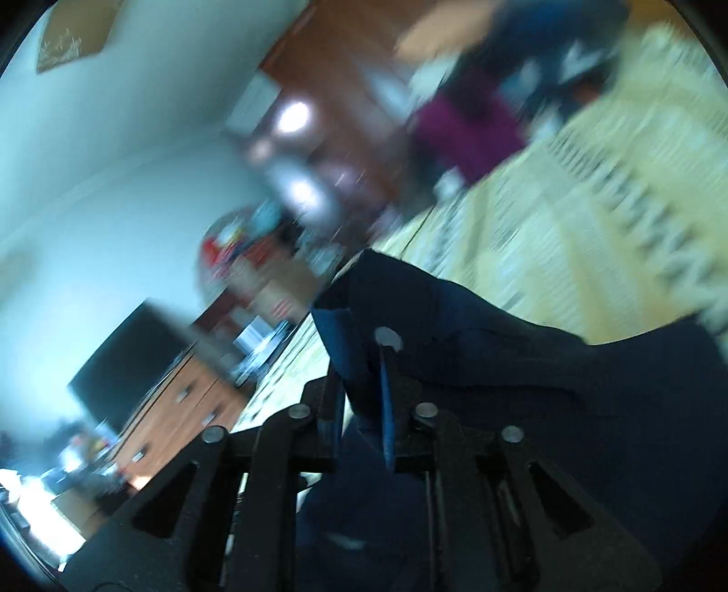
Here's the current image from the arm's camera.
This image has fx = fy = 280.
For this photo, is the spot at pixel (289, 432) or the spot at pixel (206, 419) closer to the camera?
the spot at pixel (289, 432)

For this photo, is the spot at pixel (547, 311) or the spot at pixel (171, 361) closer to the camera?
the spot at pixel (547, 311)

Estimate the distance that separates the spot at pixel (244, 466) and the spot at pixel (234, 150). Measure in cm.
roughly 321.0 centimeters

